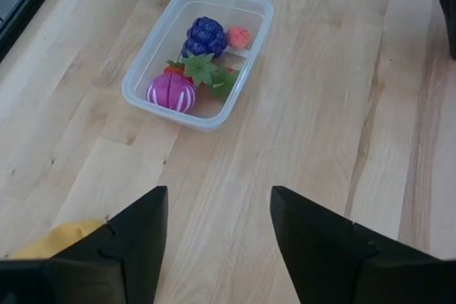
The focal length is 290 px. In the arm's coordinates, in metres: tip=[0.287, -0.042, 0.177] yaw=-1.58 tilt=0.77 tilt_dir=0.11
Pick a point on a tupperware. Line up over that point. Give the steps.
Tupperware: pixel (200, 59)
Going straight down, the gripper lands at: (228, 248)
Error right in the picture ≈ -0.022 m
Error up in the picture ≈ 0.194 m
Picture right, in the arm's axes = (cos(yaw), sin(yaw)) = (cos(-1.58), sin(-1.58)) = (-0.009, -1.000)
Picture up, in the arm's axes = (-sin(yaw), cos(yaw)) = (1.000, -0.009)
Move = error right × picture right + error up × picture up = -0.022 × (-0.009, -1.000) + 0.194 × (1.000, -0.009) = (0.194, 0.020) m
Goal = tip + move = (0.287, -0.042) + (0.194, 0.020) = (0.481, -0.022) m
Distance to move = √(0.194² + 0.020²) = 0.195 m
Lined up already (within 0.02 m)? 0.195 ≥ 0.02, so no
